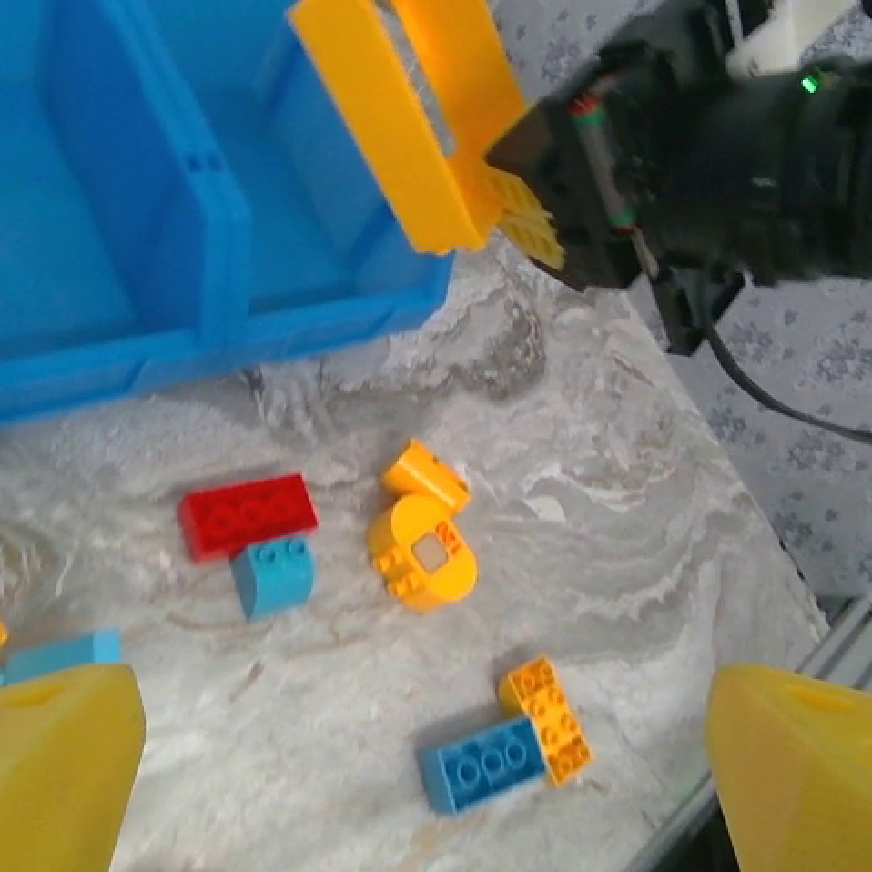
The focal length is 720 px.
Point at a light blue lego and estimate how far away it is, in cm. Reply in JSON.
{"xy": [272, 570], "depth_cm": 34.7}
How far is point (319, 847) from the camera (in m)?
0.33
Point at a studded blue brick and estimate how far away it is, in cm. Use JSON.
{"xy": [466, 772], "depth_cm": 36.6}
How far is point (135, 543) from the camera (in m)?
0.35
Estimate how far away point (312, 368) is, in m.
0.45
